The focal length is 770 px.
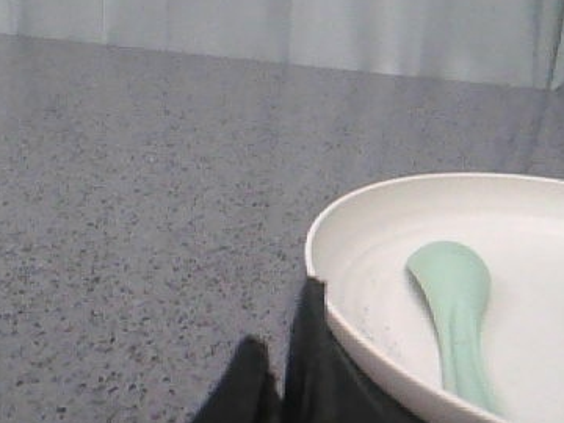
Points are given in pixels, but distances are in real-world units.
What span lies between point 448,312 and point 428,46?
50.3cm

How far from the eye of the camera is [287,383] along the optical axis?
0.12 meters

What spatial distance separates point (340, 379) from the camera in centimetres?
9.9

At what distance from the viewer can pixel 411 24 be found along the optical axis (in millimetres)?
747

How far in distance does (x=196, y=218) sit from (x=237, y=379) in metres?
0.30

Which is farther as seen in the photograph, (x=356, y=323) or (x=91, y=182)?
(x=91, y=182)

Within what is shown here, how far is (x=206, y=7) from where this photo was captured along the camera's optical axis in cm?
74.9

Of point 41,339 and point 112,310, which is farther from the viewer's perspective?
point 112,310

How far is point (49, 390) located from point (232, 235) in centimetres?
14.4

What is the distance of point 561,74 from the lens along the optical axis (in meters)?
0.75

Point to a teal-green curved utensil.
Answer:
(459, 321)

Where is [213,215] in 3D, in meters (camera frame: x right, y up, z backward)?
(-0.035, -0.002, -0.400)

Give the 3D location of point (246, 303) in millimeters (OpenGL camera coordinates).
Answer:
(-15, -38, -319)

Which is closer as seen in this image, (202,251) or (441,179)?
(202,251)

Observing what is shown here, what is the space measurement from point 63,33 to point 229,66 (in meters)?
0.17

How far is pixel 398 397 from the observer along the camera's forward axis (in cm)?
25.0

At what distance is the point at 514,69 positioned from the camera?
75.8 cm

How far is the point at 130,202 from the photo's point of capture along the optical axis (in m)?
0.41
